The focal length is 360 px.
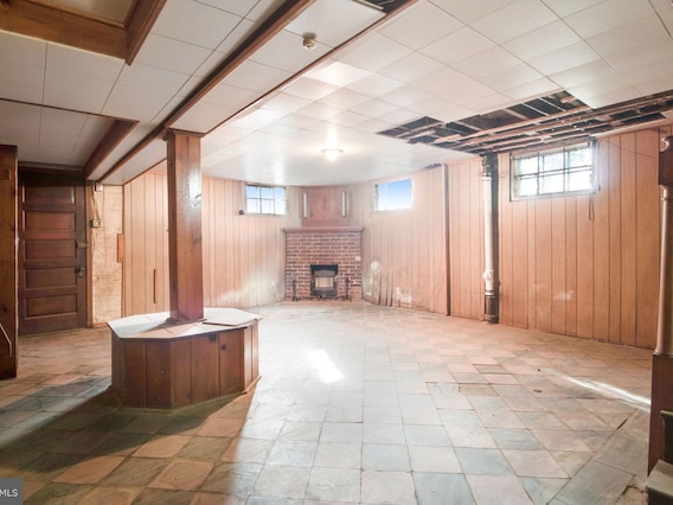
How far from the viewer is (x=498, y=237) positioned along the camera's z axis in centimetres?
542

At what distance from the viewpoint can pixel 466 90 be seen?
3191 millimetres

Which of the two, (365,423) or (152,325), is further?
(152,325)

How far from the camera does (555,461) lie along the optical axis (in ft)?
6.70

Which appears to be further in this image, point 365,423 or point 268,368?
point 268,368

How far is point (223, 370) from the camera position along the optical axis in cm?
284

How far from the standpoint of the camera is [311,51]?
2.00 metres

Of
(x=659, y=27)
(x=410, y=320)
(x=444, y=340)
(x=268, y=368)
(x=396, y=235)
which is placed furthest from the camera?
(x=396, y=235)

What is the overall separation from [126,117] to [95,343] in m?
3.15

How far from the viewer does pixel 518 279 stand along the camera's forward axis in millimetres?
5232

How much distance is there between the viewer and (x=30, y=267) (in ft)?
16.3

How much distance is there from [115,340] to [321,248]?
514 centimetres

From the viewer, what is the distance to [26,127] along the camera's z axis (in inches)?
133

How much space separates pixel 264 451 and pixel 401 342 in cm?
273

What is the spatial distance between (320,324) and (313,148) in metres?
2.61

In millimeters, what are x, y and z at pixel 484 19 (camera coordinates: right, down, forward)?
(858, -1360, 2154)

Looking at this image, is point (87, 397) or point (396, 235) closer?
point (87, 397)

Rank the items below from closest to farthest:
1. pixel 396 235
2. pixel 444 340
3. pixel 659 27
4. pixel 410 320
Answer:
pixel 659 27 < pixel 444 340 < pixel 410 320 < pixel 396 235

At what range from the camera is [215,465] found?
1964 mm

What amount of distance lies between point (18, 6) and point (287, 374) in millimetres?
3137

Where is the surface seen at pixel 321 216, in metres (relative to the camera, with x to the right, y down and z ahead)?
(-0.34, -0.80, 7.95)

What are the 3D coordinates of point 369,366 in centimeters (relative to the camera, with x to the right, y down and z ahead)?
(32, 114, 363)

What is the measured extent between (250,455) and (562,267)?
4455 millimetres
